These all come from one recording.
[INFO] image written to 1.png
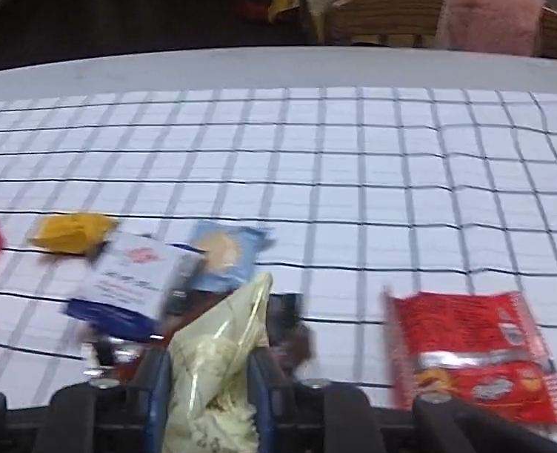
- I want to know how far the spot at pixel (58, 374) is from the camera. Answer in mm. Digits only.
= 321
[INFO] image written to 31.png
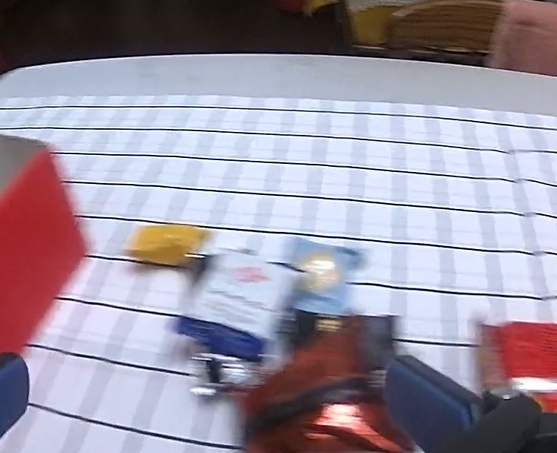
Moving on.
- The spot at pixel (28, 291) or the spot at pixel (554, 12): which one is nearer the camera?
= spot at pixel (28, 291)
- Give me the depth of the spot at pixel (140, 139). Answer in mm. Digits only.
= 555
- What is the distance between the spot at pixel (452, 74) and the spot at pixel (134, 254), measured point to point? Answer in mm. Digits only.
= 450
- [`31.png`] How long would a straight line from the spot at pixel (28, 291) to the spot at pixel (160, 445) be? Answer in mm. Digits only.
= 143
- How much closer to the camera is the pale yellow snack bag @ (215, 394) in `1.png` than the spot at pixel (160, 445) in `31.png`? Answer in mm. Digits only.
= 175
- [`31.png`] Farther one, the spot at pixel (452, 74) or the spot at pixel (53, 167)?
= spot at pixel (452, 74)
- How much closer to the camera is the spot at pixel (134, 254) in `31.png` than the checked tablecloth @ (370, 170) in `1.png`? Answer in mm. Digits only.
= 61
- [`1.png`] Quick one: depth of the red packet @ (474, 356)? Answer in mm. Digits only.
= 282
